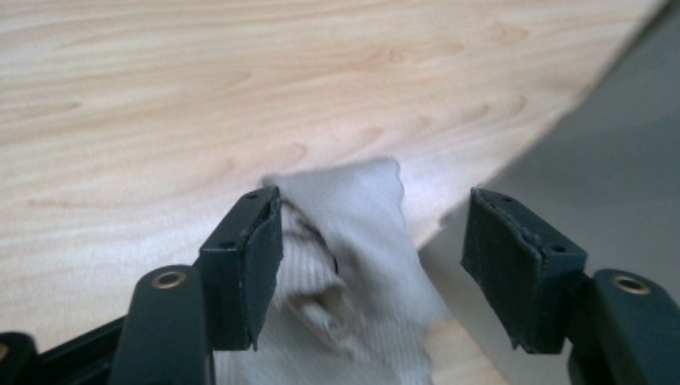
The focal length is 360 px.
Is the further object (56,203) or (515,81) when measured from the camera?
(515,81)

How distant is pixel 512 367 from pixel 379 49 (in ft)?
0.698

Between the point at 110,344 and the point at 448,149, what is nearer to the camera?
the point at 110,344

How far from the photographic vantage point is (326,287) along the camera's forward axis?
0.414 feet

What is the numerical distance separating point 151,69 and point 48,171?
0.271 ft

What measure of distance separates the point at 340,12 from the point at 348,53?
0.042 m

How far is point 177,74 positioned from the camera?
0.221 meters

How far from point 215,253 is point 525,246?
0.208ft

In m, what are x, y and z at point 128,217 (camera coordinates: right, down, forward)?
(-0.106, 0.012, 0.178)

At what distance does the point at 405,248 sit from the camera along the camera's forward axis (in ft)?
0.485

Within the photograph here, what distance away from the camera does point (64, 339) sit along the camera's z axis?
151 millimetres

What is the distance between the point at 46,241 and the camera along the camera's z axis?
0.547ft

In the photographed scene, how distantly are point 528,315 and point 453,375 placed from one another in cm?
11.5

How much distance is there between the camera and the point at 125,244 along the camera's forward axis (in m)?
0.171

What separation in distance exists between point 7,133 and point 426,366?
245mm

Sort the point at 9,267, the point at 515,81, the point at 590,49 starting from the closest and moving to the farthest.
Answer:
the point at 9,267 → the point at 515,81 → the point at 590,49

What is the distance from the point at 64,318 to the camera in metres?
0.154

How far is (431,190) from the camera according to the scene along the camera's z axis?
0.211m

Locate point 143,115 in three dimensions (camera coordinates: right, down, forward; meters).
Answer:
(-0.114, -0.045, 0.205)

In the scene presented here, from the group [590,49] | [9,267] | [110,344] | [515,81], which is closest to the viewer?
[110,344]

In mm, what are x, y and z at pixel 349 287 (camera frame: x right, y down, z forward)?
(4, 37, 137)

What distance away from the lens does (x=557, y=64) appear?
0.280m

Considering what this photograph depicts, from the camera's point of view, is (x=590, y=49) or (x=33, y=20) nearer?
(x=33, y=20)
